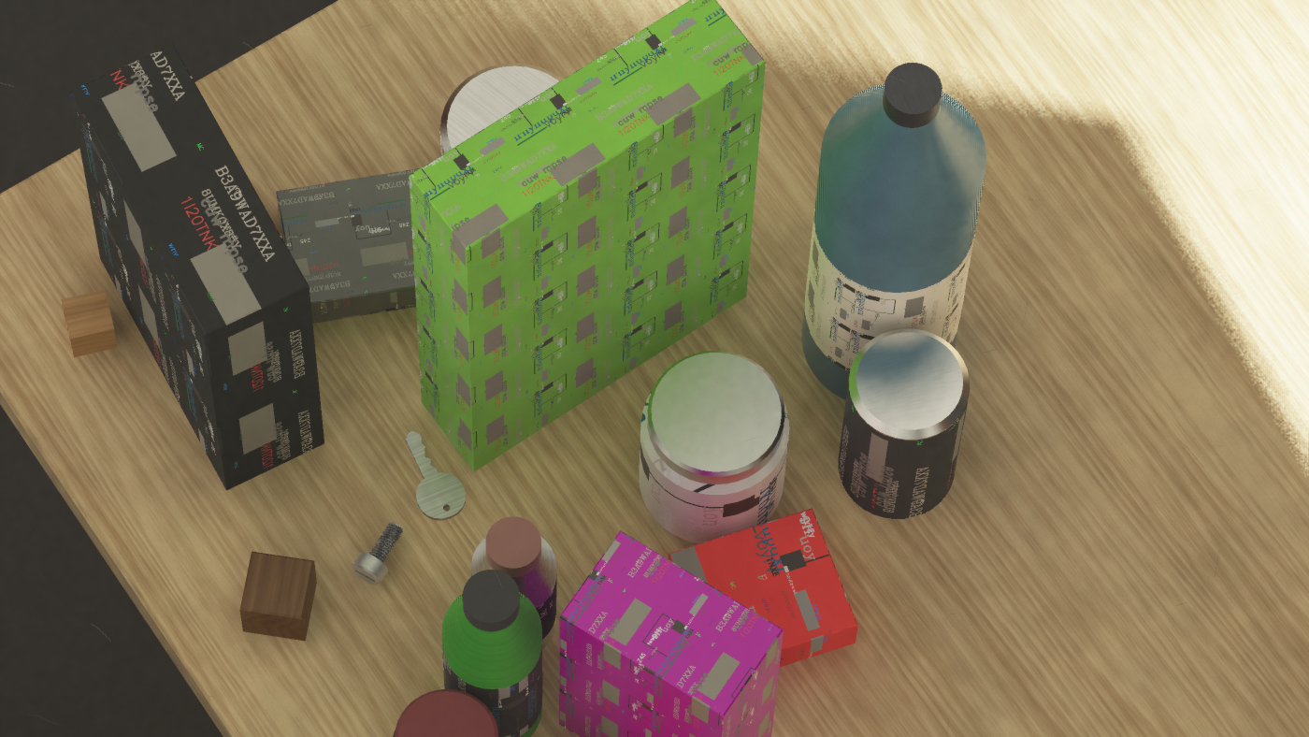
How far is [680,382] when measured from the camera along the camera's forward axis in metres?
2.859

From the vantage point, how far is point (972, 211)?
277.9cm

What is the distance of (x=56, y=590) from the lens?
3612 mm

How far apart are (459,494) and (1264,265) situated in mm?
484

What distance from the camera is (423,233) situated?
2.735 meters

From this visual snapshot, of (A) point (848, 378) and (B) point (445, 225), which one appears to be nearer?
(B) point (445, 225)

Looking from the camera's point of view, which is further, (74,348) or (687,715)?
(74,348)

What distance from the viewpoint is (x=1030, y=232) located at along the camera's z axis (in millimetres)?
3010

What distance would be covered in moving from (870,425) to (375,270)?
317 mm

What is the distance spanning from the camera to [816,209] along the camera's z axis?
2.818m

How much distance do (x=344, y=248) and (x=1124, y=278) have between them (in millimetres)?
447

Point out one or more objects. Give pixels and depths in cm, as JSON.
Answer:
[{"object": "can", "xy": [902, 424], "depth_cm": 282.6}, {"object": "block", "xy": [89, 323], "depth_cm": 294.8}]

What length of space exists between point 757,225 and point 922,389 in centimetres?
21.5

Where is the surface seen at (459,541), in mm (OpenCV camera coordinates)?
(-109, 97, 2925)

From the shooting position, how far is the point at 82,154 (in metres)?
2.863

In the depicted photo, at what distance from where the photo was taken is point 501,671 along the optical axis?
2.765 metres

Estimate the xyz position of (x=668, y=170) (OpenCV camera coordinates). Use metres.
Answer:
(0.008, -0.105, 2.761)

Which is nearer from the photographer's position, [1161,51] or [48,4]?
[1161,51]
